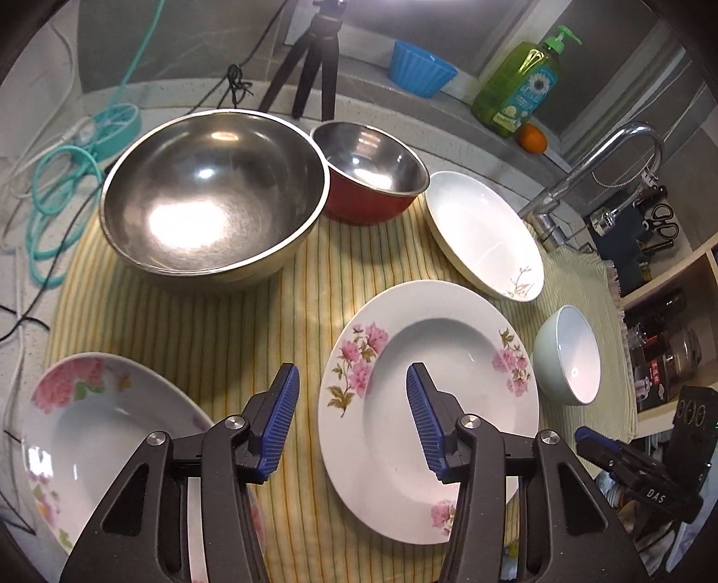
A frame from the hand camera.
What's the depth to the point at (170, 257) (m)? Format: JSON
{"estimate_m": 0.149}

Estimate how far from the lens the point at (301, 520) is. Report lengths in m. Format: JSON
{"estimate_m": 0.134}

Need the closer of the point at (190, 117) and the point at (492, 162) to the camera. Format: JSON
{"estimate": "point at (190, 117)"}

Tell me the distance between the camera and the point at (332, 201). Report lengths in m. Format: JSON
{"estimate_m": 0.211}

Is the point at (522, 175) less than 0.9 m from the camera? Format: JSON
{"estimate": true}

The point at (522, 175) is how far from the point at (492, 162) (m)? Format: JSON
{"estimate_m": 0.091}

